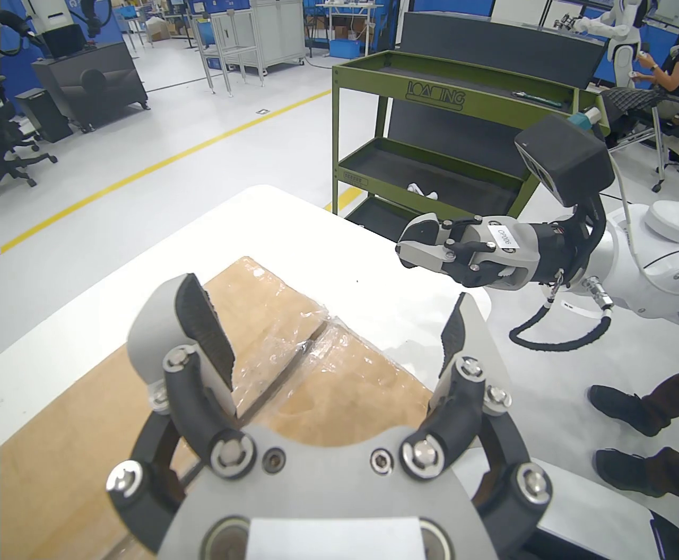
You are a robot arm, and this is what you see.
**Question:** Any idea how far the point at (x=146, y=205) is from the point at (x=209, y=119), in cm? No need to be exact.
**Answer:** 152

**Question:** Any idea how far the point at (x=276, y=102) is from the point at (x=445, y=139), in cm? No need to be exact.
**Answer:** 262

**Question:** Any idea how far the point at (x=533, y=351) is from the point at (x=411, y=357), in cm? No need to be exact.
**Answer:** 98

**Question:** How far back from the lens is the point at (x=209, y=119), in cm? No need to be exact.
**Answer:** 259

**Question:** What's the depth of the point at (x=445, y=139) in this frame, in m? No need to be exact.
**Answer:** 1.05

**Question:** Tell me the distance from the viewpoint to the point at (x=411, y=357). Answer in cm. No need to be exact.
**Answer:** 37

